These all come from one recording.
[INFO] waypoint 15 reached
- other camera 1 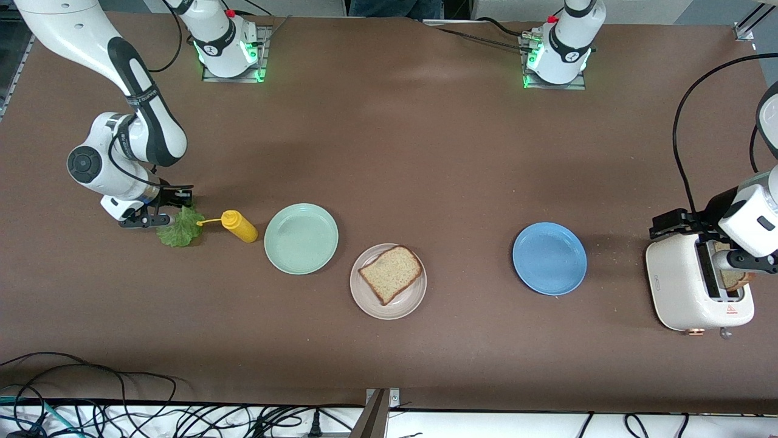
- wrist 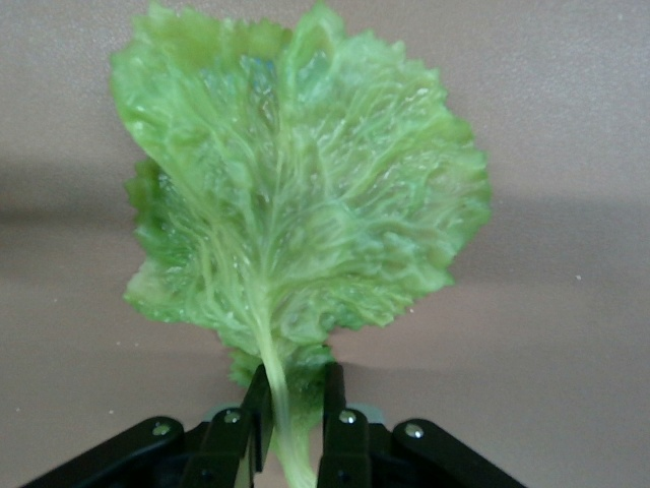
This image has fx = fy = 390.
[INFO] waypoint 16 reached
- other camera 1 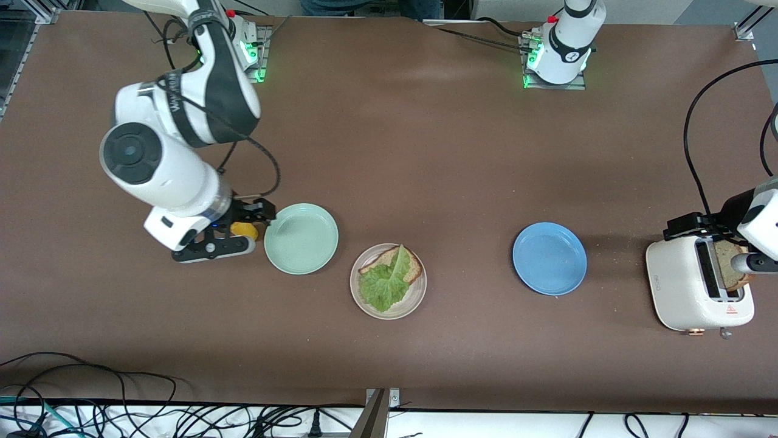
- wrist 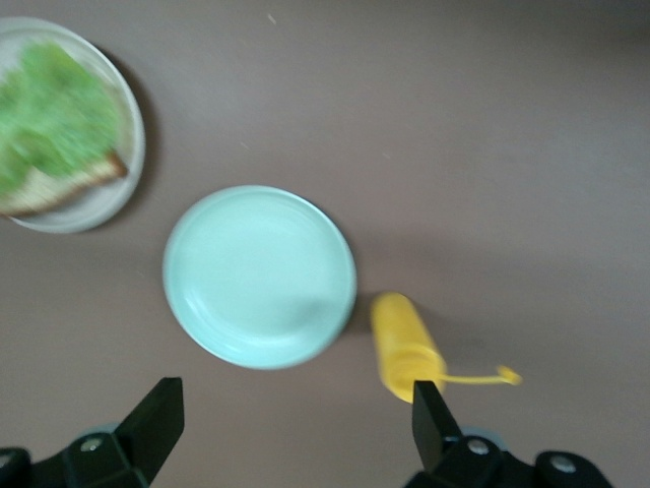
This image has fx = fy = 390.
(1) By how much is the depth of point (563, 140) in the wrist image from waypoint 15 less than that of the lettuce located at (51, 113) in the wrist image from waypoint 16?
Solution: 9.2 inches
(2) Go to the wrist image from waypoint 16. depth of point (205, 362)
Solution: 18.3 inches
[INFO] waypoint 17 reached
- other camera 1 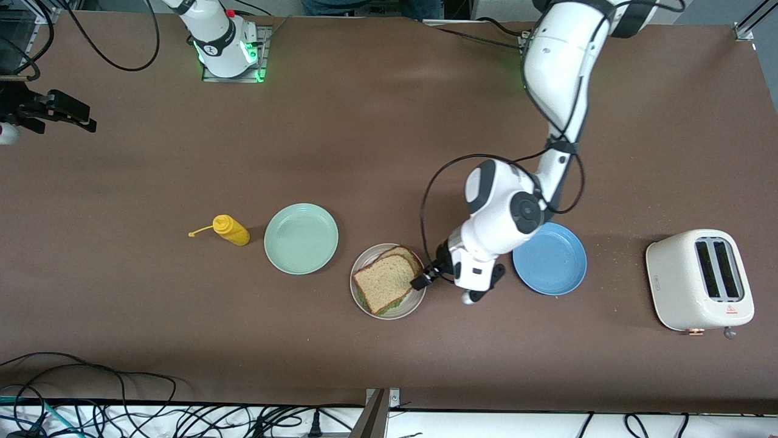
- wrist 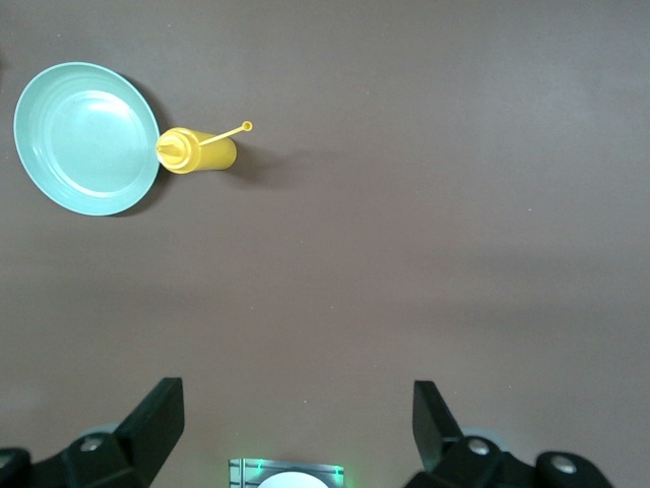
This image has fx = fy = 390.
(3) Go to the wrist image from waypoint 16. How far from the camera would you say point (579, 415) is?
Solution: 18.5 inches
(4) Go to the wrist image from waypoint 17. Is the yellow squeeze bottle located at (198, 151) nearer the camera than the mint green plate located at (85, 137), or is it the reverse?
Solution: the yellow squeeze bottle
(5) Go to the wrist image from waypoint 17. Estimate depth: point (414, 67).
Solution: 20.1 inches
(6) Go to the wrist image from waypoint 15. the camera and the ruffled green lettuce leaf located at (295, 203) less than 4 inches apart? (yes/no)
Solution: no
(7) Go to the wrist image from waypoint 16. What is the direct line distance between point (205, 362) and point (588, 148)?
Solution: 19.1 inches
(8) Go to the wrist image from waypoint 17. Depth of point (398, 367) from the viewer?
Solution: 24.3 inches
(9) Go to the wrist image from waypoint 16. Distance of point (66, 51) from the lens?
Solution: 14.6 inches
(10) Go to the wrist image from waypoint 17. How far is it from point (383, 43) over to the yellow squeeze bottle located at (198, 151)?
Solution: 11.0 inches
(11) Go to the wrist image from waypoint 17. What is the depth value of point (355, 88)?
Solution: 20.4 inches
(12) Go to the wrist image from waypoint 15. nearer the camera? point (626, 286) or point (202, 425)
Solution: point (202, 425)
